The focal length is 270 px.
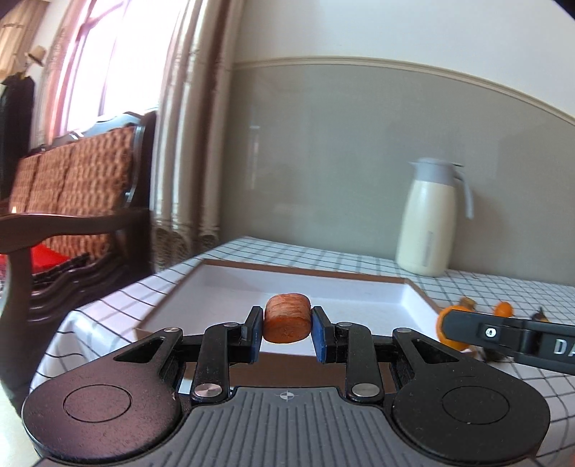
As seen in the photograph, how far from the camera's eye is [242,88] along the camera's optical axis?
70.8 centimetres

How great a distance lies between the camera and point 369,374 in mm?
67

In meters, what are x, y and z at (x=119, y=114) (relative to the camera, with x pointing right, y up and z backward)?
(-0.650, 0.517, -0.790)

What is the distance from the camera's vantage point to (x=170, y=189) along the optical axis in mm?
665

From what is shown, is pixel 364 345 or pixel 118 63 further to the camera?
pixel 118 63

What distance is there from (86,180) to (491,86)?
1.355 m

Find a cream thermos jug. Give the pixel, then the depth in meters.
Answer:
(429, 219), 0.524 meters

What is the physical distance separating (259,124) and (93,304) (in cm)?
63.6

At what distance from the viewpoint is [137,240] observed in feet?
2.334

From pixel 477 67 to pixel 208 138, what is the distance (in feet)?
2.689

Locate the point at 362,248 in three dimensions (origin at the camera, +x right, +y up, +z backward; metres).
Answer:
(0.200, -0.002, -0.698)

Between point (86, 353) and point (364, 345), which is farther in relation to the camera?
point (86, 353)

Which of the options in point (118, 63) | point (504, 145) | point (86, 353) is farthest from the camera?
point (118, 63)

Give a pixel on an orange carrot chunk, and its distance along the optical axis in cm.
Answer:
(288, 318), 12.8 cm

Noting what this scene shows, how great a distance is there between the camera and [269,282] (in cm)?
39.8

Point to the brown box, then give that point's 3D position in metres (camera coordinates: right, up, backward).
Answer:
[230, 287], at (-0.087, -0.061, -0.398)

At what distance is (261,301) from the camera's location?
373 mm

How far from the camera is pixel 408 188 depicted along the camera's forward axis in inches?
24.97

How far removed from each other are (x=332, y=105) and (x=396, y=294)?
0.527 meters

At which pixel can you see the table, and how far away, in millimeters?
[503, 284], 513 millimeters

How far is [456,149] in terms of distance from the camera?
22.61 inches
